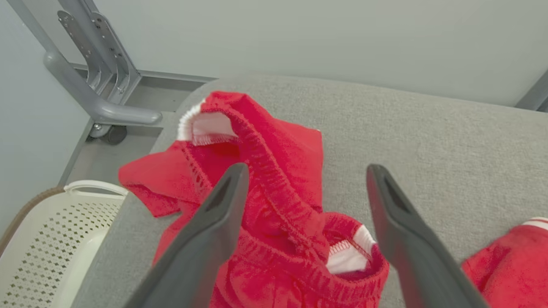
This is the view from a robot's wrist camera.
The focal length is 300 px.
Query: depth of the laundry basket at x=28, y=251
Measure in cm.
Result: about 49.0 centimeters
Query: depth of the surface at x=531, y=253
Measure in cm.
Result: about 17.9 centimeters
Query: depth of the surface at x=75, y=252
Measure in cm.
Result: about 57.1 centimeters
Query: depth of the surface at x=205, y=33
Measure in cm.
Result: about 59.2 centimeters
Query: depth of the surface at x=28, y=162
Measure in cm.
Result: about 51.9 centimeters
Query: depth of the surface at x=12, y=139
Measure in cm.
Result: about 48.6 centimeters
